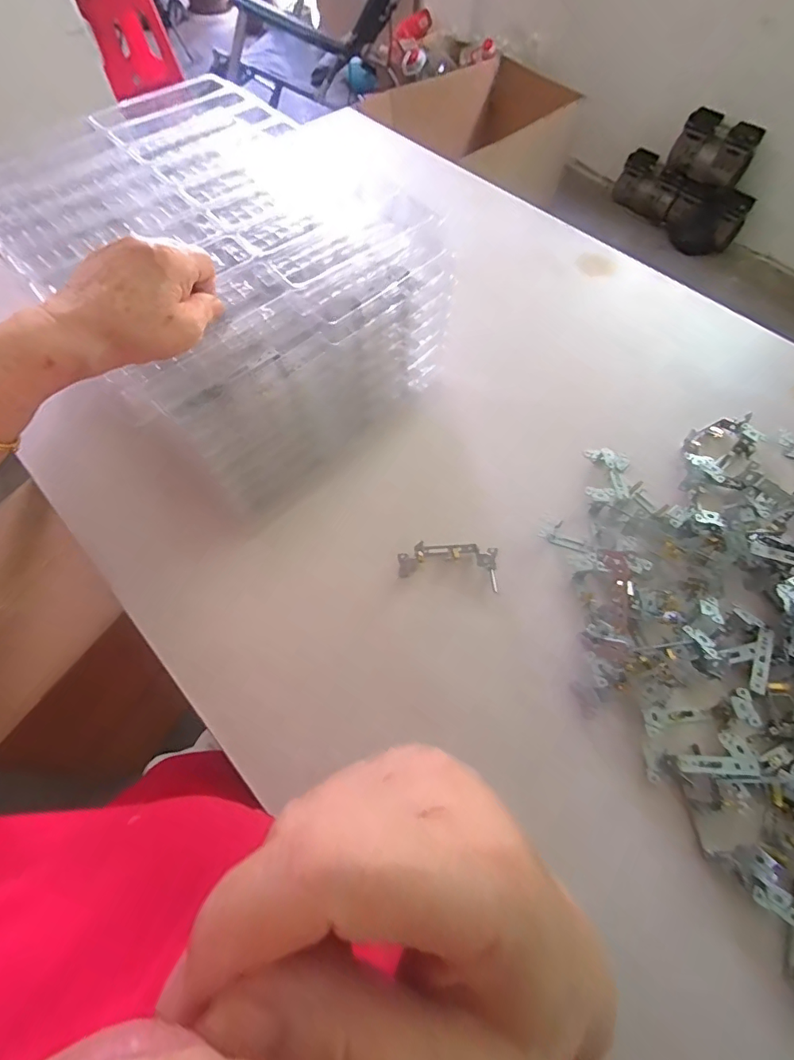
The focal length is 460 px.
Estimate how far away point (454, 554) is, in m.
0.489
